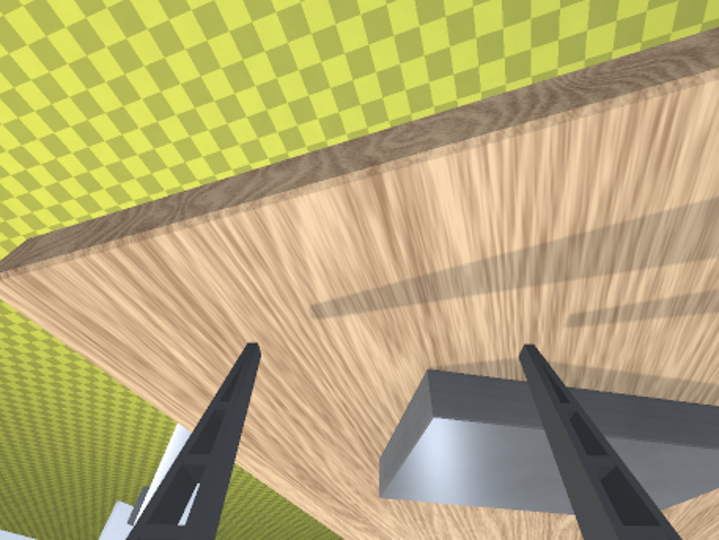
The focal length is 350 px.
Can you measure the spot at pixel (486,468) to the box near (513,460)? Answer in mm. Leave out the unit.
15

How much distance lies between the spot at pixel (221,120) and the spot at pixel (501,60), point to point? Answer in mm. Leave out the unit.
573

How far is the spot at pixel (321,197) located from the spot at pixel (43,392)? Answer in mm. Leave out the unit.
2084

